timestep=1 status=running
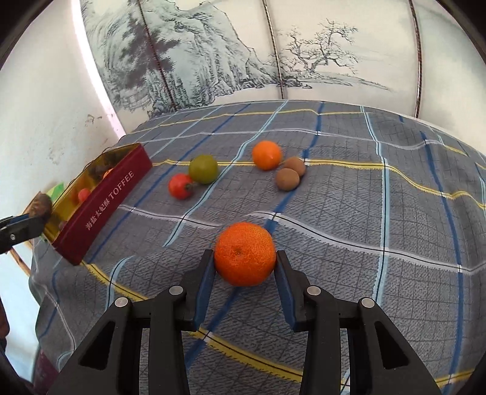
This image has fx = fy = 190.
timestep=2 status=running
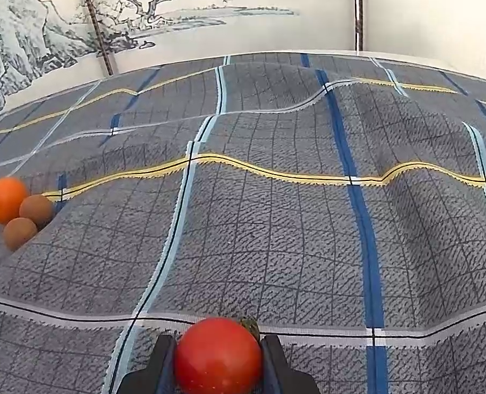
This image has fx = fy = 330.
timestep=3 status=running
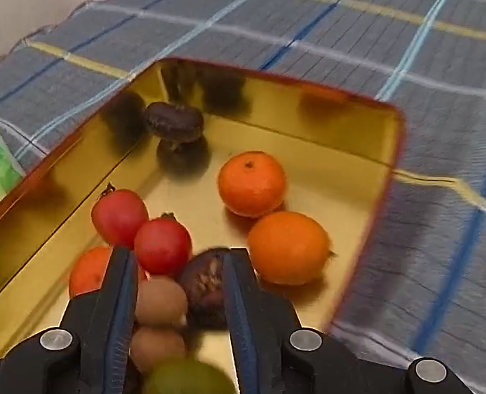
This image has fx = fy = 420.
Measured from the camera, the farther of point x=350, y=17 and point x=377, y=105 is point x=350, y=17.
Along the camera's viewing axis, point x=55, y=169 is 23.4 cm out.
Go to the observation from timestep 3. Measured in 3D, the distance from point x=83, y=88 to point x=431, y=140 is 30.0 cm.
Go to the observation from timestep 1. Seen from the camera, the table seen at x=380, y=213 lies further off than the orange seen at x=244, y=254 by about 4.4 cm.
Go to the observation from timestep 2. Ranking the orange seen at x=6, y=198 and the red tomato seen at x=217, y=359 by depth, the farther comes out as the orange.
